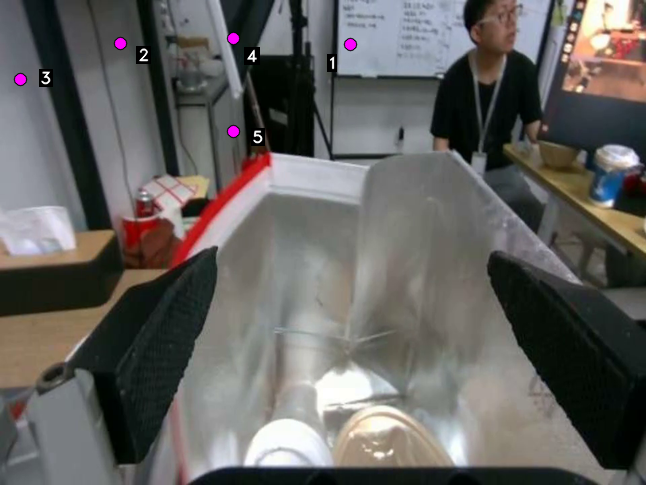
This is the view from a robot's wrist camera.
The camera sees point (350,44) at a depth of 84.4 inches.
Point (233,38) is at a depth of 40.5 inches.
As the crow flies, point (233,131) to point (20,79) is 58.8 inches.
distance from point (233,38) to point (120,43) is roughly 13.8 inches
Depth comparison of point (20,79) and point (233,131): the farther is point (233,131).
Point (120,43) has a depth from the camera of 39.7 inches.
